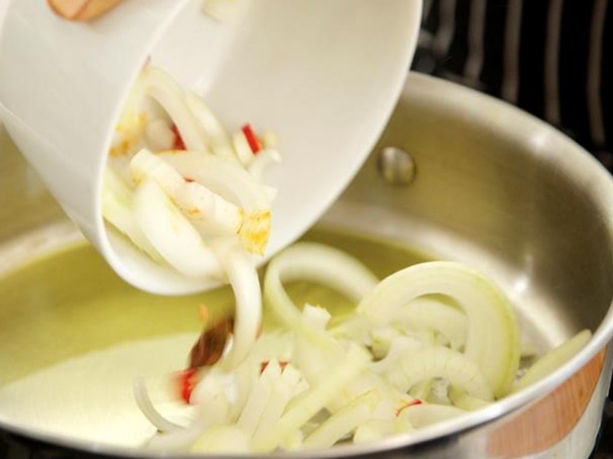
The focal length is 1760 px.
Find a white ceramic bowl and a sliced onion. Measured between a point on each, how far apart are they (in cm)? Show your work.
White ceramic bowl: at (230, 66), depth ≈ 71.6 cm
Sliced onion: at (475, 305), depth ≈ 64.2 cm
Gap in the image plane ≈ 13.1 cm
Depth gap = 71.6 − 64.2 = 7.4 cm
Straight-line distance = √(gap in the image plane² + depth gap²) = √(13.1² + 7.4²) = 15.0 cm
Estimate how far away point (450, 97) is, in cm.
72.8
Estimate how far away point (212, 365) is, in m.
0.654
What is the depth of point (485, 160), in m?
0.728
